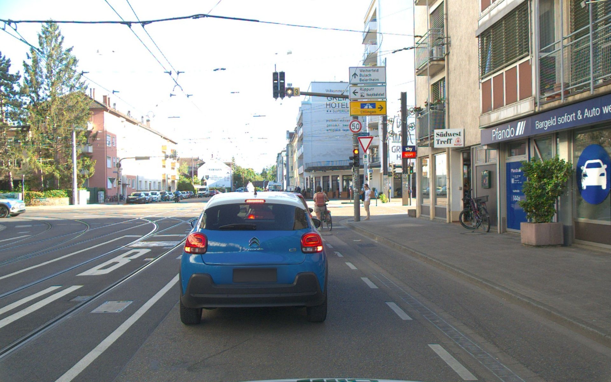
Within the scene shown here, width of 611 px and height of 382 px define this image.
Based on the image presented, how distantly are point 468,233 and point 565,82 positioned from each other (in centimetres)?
490

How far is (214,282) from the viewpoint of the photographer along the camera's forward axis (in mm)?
5458

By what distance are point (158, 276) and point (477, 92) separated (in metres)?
11.8

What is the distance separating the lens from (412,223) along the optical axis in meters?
19.6

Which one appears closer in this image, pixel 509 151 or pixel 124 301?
pixel 124 301

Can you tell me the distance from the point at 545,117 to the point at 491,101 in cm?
268

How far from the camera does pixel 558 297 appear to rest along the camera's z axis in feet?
21.8

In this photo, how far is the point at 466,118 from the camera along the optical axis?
57.2 feet

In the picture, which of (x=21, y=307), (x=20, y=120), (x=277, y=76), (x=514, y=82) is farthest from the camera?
(x=20, y=120)

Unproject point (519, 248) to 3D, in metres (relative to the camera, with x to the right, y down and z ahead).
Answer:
(4.55, 1.25, 11.19)

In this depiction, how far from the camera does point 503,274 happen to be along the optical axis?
330 inches

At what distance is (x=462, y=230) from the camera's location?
620 inches

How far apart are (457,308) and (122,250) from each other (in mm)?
9368

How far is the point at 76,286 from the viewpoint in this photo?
27.0 ft

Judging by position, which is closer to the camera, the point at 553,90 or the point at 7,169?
the point at 553,90

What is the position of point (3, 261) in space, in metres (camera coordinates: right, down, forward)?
(-6.78, 1.55, 11.36)

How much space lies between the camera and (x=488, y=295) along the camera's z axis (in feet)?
24.2

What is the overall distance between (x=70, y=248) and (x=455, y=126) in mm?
13082

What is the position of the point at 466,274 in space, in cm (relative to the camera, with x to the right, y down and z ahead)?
(265, 141, 876)

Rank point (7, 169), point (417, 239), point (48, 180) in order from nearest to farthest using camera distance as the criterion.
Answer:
point (417, 239) → point (7, 169) → point (48, 180)

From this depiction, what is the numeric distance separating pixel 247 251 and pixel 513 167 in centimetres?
1093

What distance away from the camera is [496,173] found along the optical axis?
50.7 feet

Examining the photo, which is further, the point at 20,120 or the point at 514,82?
the point at 20,120
